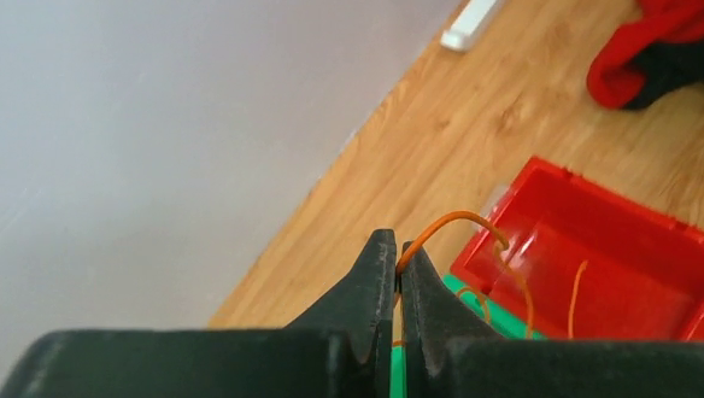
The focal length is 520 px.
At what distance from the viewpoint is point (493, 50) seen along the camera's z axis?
0.577 metres

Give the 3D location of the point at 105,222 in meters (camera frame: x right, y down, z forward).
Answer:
(-0.199, 0.019, 0.443)

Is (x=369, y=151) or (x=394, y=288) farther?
(x=369, y=151)

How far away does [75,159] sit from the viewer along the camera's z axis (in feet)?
1.327

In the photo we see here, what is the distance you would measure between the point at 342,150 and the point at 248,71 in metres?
0.164

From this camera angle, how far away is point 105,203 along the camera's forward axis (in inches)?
17.15

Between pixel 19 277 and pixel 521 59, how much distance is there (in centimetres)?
50.5

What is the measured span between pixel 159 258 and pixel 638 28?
471 millimetres

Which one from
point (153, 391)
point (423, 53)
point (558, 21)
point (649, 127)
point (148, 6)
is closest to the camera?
point (153, 391)

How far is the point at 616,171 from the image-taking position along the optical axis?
17.96 inches

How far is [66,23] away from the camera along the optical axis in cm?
35.9

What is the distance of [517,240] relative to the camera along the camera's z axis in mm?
456

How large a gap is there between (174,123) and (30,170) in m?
0.107

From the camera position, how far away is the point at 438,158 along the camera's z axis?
54.4 centimetres

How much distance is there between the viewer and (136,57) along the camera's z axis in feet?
1.312

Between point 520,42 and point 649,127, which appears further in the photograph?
point 520,42

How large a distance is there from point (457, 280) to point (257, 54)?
262 millimetres

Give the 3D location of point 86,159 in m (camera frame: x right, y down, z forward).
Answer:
(-0.199, -0.030, 0.410)

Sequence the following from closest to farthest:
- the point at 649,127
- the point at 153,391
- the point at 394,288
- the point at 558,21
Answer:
1. the point at 153,391
2. the point at 394,288
3. the point at 649,127
4. the point at 558,21

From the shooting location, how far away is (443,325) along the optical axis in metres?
0.084

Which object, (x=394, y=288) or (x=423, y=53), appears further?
(x=423, y=53)

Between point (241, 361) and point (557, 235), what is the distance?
461 mm

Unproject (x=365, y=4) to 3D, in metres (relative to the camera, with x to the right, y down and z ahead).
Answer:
(0.015, -0.199, 0.527)
